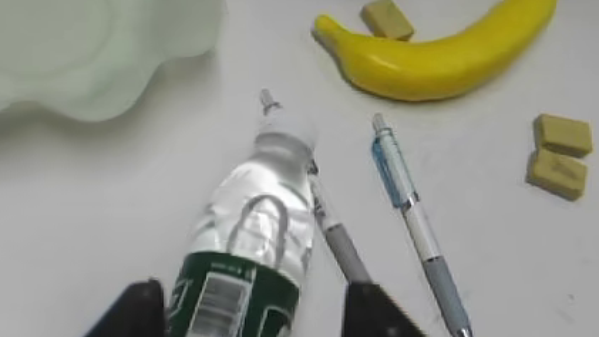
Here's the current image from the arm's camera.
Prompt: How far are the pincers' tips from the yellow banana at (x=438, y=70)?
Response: 12.9 in

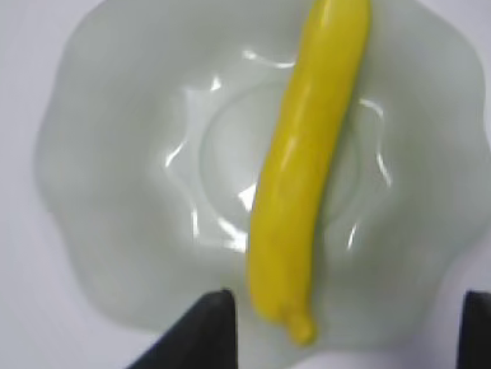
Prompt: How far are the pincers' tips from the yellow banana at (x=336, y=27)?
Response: 8.3 in

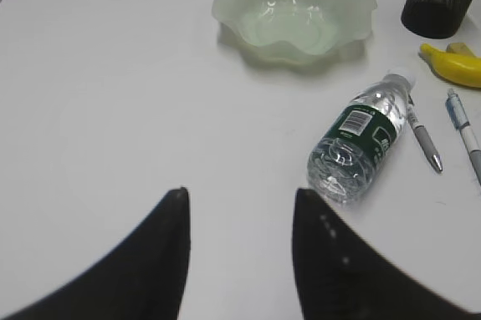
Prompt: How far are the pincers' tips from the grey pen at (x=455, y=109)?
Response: 16.8 in

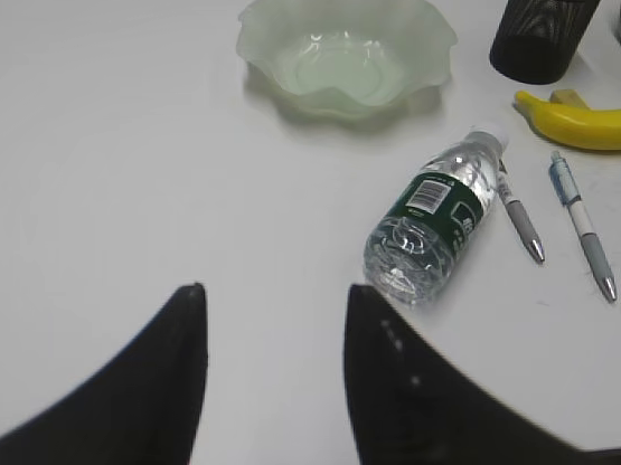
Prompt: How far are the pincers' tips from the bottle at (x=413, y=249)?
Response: 10.4 in

